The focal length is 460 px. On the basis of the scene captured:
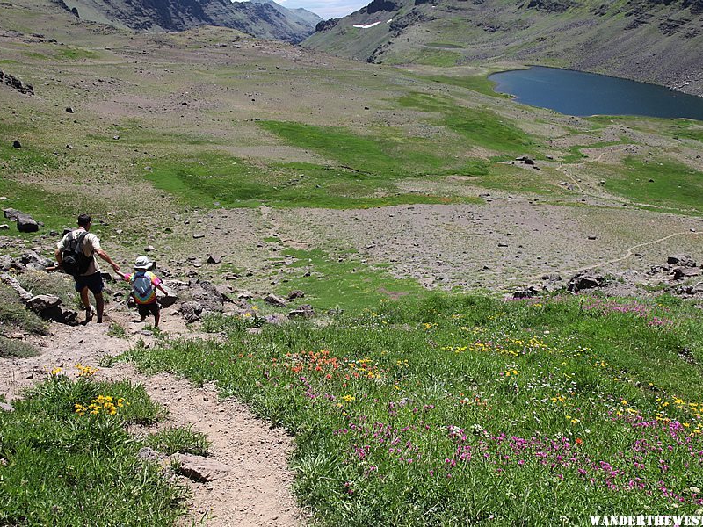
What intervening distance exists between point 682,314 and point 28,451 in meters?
22.3

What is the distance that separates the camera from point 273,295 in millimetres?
25519

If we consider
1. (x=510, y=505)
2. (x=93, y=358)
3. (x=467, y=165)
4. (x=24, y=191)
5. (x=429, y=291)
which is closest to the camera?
(x=510, y=505)

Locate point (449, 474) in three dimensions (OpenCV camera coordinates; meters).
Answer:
(1.54, 3.32, 7.17)

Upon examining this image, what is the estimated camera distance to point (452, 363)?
13.0 meters

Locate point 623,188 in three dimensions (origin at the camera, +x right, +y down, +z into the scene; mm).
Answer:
(38335, -10597, 64207)

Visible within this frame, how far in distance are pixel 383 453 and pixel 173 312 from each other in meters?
13.1

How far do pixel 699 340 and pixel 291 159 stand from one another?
5275cm

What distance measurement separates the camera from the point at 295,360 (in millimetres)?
12317

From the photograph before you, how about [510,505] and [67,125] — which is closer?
[510,505]

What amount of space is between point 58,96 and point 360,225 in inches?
2255

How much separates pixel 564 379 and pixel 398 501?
744cm

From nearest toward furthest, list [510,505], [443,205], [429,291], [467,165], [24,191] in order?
1. [510,505]
2. [429,291]
3. [24,191]
4. [443,205]
5. [467,165]

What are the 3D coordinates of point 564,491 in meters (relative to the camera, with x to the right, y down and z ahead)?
(3.24, 3.47, 6.93)

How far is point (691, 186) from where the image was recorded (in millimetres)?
66930

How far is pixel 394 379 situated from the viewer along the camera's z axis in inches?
465

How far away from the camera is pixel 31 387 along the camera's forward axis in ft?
30.7

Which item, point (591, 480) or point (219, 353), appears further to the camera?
point (219, 353)

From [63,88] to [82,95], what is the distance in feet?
13.1

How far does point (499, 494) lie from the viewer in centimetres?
681

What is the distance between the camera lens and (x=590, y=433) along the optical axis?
29.7 feet

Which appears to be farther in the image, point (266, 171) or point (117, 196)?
point (266, 171)

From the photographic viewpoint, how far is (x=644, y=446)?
8.48m
